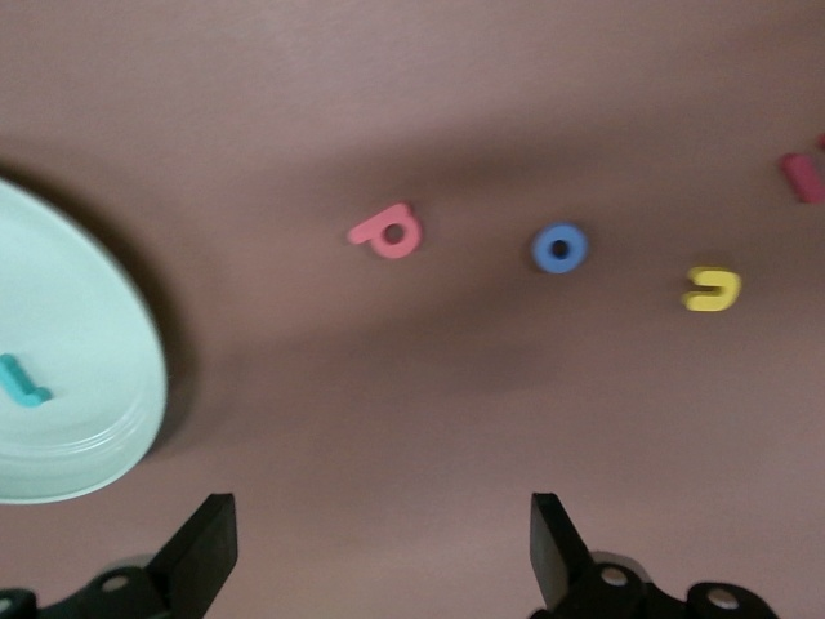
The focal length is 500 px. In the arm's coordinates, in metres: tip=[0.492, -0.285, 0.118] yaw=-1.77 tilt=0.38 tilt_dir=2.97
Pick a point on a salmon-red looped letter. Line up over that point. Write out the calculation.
Salmon-red looped letter: pixel (388, 232)
Going straight down, the gripper lands at: (393, 327)
Gap right in the image ≈ 0.000 m
Gap up in the image ≈ 0.053 m
Image right, in the arm's axes = (cos(yaw), sin(yaw)) = (cos(-1.77), sin(-1.77)) = (-0.198, -0.980)
Image up, in the arm's axes = (-sin(yaw), cos(yaw)) = (0.980, -0.198)
Move = gap right * image right + gap up * image up = 0.000 * (-0.198, -0.980) + 0.053 * (0.980, -0.198) = (0.052, -0.010) m
New position = tip + move = (0.492, -0.285) + (0.052, -0.010) = (0.544, -0.295) m
Distance to move = sqrt(0.052^2 + (-0.010)^2) = 0.053 m
Lined up already (within 0.02 m)? 0.053 >= 0.02, so no
